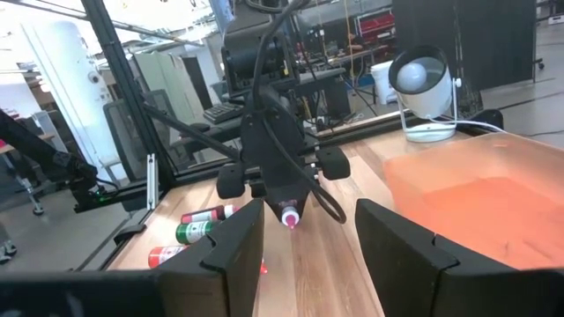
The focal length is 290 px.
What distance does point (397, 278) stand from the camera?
2.95 inches

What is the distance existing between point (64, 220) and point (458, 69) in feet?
16.78

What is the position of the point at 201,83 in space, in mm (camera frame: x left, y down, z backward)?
(1354, -1289, -4754)

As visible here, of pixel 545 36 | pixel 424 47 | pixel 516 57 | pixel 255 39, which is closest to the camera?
pixel 255 39

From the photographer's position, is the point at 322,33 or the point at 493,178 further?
the point at 322,33

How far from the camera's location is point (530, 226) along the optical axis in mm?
322

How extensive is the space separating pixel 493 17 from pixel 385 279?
13.980 ft

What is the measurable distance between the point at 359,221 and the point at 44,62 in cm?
438.5

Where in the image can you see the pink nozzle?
[288, 218]

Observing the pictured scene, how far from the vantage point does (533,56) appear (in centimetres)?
327.6

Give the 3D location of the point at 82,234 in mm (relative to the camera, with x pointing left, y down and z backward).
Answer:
(2022, 744, -2868)

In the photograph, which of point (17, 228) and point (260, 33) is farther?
point (17, 228)

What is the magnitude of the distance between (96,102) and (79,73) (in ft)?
1.25

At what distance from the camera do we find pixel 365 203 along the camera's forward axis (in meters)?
0.10

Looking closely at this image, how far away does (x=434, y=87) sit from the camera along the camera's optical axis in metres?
0.55

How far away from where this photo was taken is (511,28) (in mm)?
3221

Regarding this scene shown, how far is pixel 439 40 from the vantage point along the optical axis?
350.1 centimetres

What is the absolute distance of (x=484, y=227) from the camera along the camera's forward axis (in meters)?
0.34
